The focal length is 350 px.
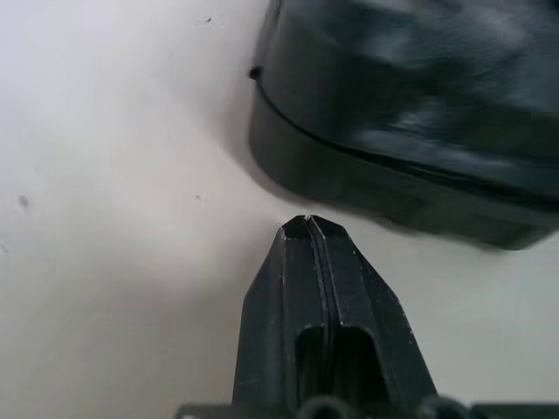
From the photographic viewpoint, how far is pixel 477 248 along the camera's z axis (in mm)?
115

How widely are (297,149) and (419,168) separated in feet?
0.11

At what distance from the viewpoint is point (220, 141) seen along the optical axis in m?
0.12

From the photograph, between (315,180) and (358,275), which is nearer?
(358,275)

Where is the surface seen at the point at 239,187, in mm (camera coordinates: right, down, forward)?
(-13, -8, 114)

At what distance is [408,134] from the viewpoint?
8.9cm

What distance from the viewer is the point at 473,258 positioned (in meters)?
0.11

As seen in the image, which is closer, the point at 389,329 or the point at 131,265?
the point at 389,329

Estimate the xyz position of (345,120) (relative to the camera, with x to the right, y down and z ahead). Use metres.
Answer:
(0.017, -0.023, 0.088)

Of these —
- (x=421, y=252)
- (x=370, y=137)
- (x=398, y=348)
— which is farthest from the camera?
(x=421, y=252)

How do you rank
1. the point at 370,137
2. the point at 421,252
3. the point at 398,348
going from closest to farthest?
1. the point at 398,348
2. the point at 370,137
3. the point at 421,252

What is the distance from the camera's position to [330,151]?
94 millimetres

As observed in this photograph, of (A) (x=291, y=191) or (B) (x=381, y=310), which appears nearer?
(B) (x=381, y=310)

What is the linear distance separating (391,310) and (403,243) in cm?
5.3

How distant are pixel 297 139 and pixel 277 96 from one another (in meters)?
0.01

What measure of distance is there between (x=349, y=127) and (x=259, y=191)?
38 mm

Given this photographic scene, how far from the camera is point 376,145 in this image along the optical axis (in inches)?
3.53

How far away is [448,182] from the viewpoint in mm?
93

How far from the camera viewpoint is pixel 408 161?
0.299 ft

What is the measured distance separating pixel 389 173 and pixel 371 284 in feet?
0.12

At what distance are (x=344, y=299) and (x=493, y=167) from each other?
6.1 cm

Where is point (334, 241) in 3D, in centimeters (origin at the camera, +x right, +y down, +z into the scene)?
(1.2, 0.7, 7.5)

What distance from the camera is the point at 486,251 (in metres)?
0.12
